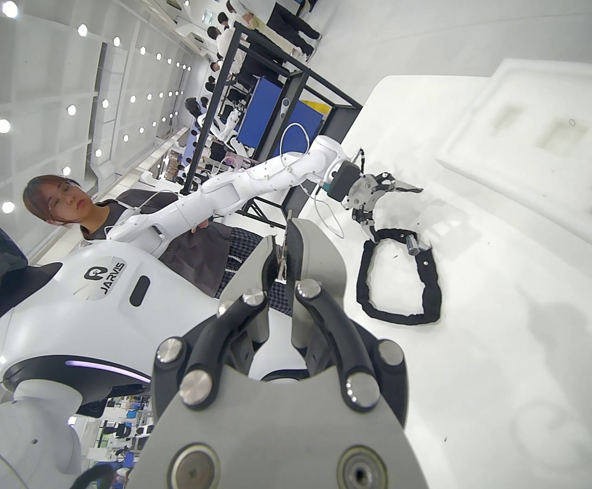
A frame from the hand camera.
<question>Tell me the distance from the viewpoint to pixel (98, 154).
1: 515 cm 2: 281 cm 3: 154 cm</question>
<answer>1</answer>
<question>Depth check: which is nearer the camera, pixel (145, 97) or pixel (164, 228)?
1: pixel (145, 97) 2: pixel (164, 228)</question>
<answer>2</answer>
<question>Which has the lower depth value, pixel (249, 68) or pixel (374, 30)?
1: pixel (374, 30) 2: pixel (249, 68)</question>
<answer>1</answer>
<question>Pixel (307, 113) to pixel (249, 68), how far?
1: 193 cm 2: 392 cm</question>
<answer>1</answer>
<question>Next: pixel (307, 113) or pixel (179, 41), which is closer to the camera?
1: pixel (307, 113) 2: pixel (179, 41)</question>
<answer>1</answer>
<question>I need the actual distance from pixel (374, 30) to pixel (179, 41), not the on-screen one.
1: 2403 cm 2: 310 cm 3: 1214 cm 4: 613 cm</question>
<answer>4</answer>
